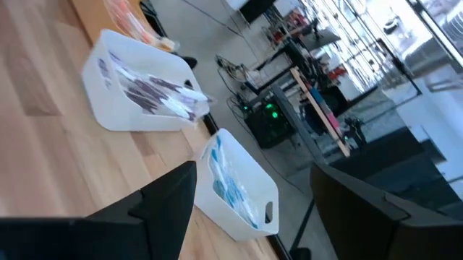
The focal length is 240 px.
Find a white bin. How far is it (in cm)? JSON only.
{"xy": [256, 180], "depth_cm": 52.8}
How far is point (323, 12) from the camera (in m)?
4.259
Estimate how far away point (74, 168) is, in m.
0.292
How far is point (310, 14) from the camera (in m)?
4.360
